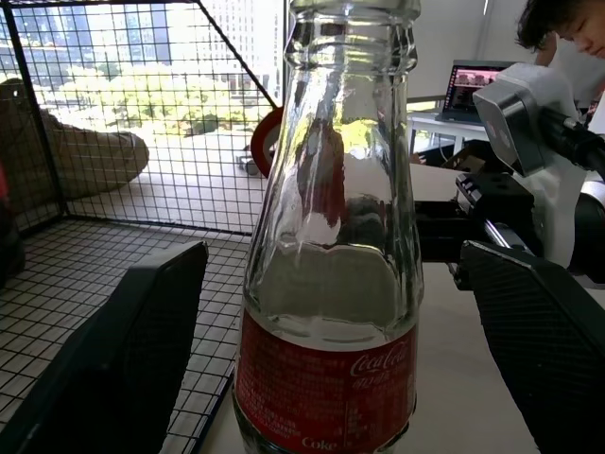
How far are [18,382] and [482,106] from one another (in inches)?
10.94

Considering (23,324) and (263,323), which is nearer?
(263,323)

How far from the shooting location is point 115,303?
0.214ft

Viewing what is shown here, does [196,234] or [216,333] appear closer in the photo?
[216,333]

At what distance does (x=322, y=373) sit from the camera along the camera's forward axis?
0.281 ft

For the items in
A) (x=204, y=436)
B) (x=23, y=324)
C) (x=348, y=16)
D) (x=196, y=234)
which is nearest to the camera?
(x=348, y=16)

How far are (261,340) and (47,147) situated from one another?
1.367ft

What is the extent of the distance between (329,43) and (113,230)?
35.6 cm

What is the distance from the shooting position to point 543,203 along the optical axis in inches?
6.52

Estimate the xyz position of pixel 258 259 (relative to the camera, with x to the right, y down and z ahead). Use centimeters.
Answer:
(-1.1, 0.9, 9.7)

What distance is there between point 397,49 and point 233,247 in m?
0.28

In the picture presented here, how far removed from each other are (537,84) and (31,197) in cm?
44.2

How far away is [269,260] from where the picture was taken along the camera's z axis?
95mm

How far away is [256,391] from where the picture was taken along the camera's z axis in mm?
96

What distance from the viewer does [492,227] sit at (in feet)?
0.53

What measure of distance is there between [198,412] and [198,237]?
204 mm

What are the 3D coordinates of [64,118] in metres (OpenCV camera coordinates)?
(-0.271, -0.122, 0.422)

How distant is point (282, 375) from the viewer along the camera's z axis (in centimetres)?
9.0

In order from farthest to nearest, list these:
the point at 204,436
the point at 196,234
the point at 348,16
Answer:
1. the point at 196,234
2. the point at 204,436
3. the point at 348,16

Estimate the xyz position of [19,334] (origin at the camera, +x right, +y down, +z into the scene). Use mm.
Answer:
(-178, 69, 232)

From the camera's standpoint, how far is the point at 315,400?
0.286 feet

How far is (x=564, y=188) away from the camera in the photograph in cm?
15.7

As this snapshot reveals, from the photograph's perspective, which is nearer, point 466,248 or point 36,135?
point 466,248
